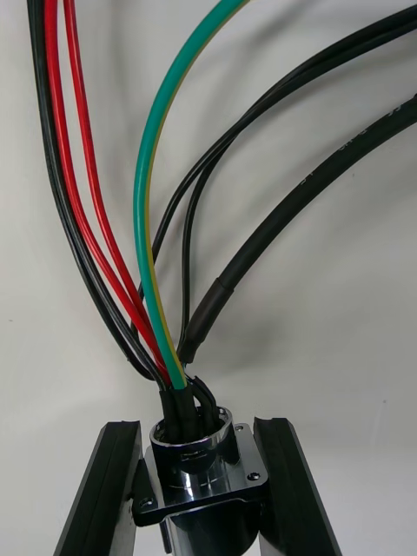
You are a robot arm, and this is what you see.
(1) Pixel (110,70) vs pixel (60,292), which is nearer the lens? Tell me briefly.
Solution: Pixel (110,70) sits closer.
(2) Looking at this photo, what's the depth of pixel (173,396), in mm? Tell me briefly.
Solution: 93 millimetres, roughly.
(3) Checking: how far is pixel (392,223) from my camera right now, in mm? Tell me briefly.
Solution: I'd estimate 93 millimetres.
